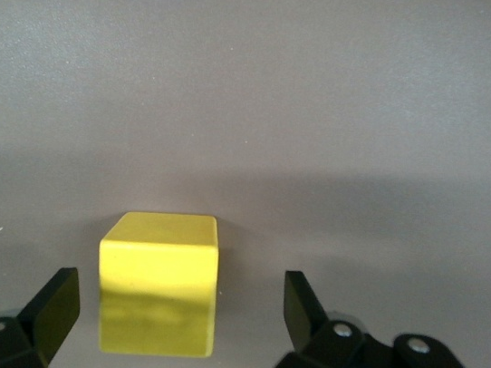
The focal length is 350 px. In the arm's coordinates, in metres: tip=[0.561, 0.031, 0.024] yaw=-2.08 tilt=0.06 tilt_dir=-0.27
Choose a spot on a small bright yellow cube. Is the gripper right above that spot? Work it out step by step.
Small bright yellow cube: pixel (158, 282)
Going straight down, the gripper lands at: (184, 279)
Offset right in the image ≈ -0.010 m
Offset up in the image ≈ 0.006 m
Image right, in the arm's axes = (cos(yaw), sin(yaw)) = (cos(-2.08), sin(-2.08)) = (-0.487, -0.873)
Image up, in the arm's axes = (-sin(yaw), cos(yaw)) = (0.873, -0.487)
Move = offset right · image right + offset up · image up = -0.010 · (-0.487, -0.873) + 0.006 · (0.873, -0.487) = (0.010, 0.006) m
New position = tip + move = (0.561, 0.031) + (0.010, 0.006) = (0.571, 0.037) m
Distance to move = √(0.010² + 0.006²) = 0.012 m
Lined up (within 0.02 m)? 0.012 < 0.02, so yes
